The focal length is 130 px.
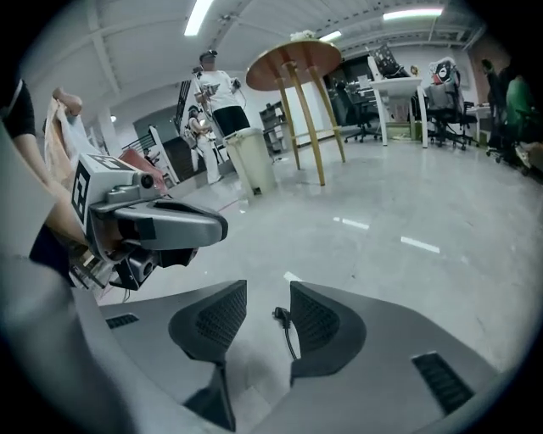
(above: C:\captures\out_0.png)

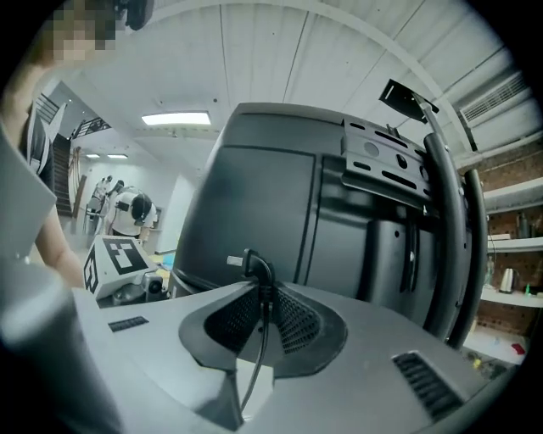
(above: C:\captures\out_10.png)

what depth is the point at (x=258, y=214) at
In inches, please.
9.8 in.

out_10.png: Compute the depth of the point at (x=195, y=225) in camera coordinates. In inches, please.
10.3 in.

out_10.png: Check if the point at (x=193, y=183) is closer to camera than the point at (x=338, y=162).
No.

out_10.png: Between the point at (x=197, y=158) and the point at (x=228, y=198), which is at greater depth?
The point at (x=197, y=158).

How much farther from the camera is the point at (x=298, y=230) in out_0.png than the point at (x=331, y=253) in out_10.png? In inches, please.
7.7 in.

